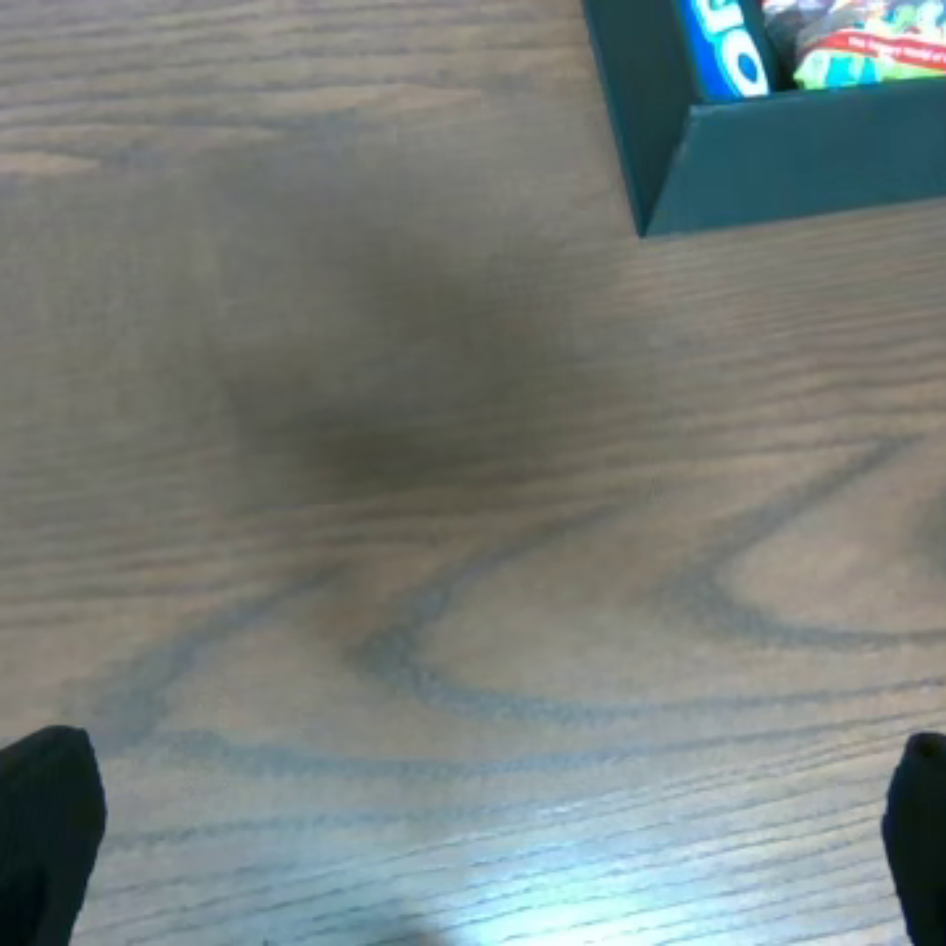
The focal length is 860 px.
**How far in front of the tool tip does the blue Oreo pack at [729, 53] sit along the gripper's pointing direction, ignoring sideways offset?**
Estimated 27.1 cm.

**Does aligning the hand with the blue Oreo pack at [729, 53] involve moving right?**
Yes

